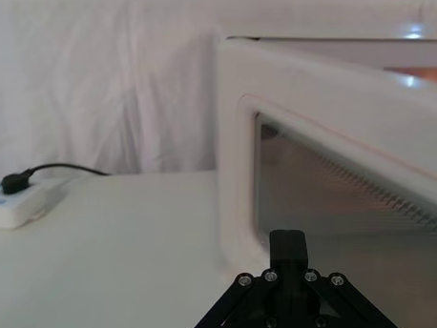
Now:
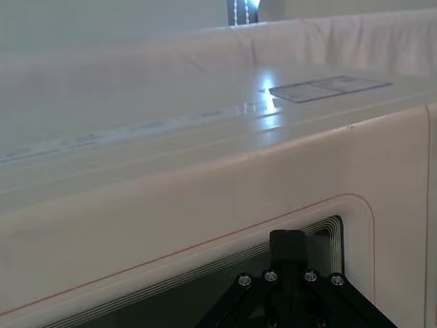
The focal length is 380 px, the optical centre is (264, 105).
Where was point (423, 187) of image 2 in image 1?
out of view
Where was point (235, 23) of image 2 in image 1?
out of view
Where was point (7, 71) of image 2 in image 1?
[264, 2]
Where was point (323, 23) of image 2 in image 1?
out of view
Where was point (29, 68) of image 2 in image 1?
[276, 2]
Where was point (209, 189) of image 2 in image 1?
[428, 54]
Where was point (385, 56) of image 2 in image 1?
out of view
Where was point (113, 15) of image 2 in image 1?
out of view
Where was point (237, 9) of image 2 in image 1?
out of view
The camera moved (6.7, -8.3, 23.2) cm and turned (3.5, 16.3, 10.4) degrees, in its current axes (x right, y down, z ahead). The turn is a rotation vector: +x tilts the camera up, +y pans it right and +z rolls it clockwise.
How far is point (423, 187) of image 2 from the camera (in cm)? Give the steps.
Same point in image 1: out of view, so can't triangulate
Estimated depth ≈ 24.7 cm
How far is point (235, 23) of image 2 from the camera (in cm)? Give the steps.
Same point in image 1: out of view, so can't triangulate
Estimated depth ≈ 77.3 cm
